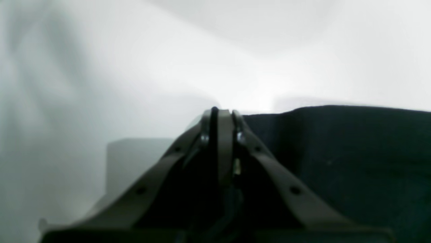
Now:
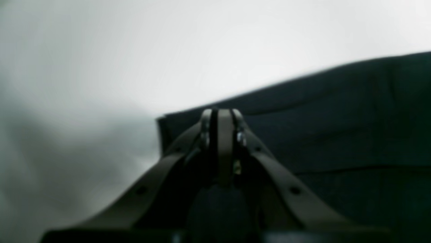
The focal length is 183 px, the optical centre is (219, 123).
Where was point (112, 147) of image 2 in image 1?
out of view
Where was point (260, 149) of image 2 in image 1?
on the gripper
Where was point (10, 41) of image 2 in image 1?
out of view
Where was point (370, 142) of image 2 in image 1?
out of view
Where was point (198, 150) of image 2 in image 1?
on the gripper
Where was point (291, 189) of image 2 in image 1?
on the gripper
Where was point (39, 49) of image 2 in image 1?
out of view
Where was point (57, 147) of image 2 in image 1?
out of view
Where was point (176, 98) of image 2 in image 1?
out of view
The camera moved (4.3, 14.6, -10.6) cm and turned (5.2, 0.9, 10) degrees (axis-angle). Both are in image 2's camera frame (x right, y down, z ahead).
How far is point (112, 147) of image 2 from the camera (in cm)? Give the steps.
Same point in image 1: out of view, so can't triangulate
Depth by eye ~ 21.3 cm
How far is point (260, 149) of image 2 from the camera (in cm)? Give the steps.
Same point in image 1: it moves with the camera, so can't triangulate
Depth by eye ~ 8.6 cm
